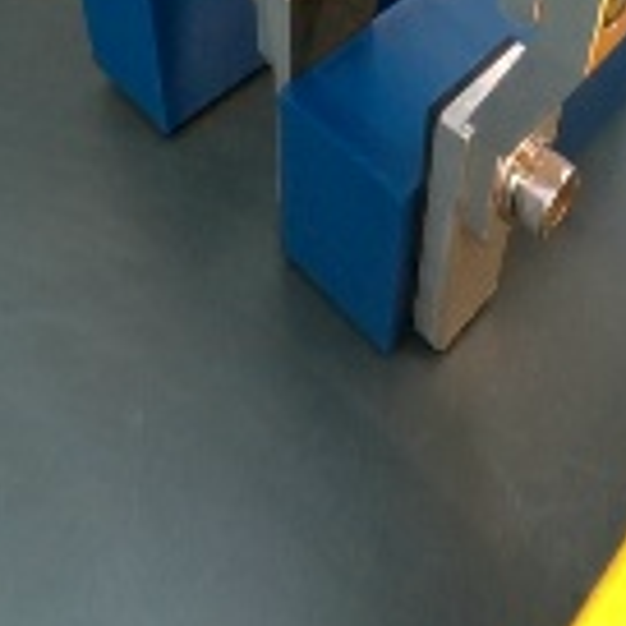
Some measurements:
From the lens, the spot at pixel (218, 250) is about 156mm away.
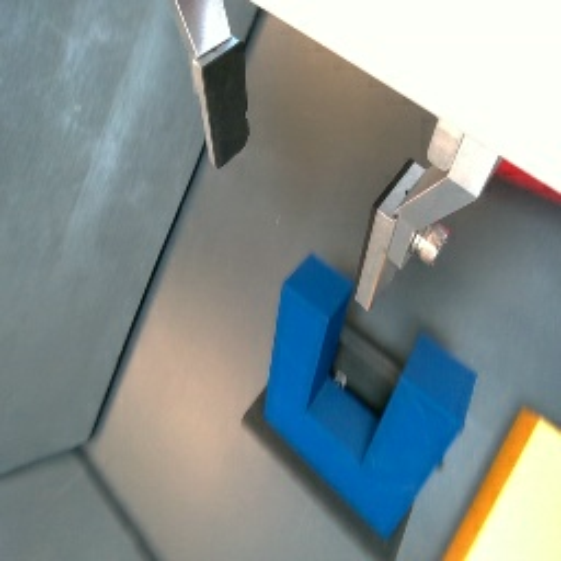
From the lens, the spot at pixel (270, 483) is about 277mm away.
